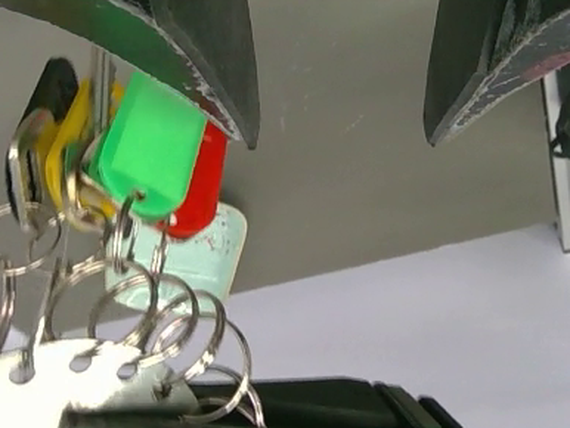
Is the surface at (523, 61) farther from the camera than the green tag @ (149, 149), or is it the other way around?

The green tag @ (149, 149)

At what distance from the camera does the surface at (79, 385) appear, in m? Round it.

0.11 m

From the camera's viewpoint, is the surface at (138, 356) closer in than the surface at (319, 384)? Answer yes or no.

Yes

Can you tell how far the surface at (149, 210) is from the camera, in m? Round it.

0.13 m

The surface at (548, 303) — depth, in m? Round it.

0.61 m

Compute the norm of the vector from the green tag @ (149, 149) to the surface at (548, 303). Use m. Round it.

0.58 m

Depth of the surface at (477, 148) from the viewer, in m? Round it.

0.53 m

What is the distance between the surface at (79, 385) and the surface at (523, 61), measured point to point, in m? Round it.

0.10 m

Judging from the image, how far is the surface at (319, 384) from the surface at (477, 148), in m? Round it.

0.42 m

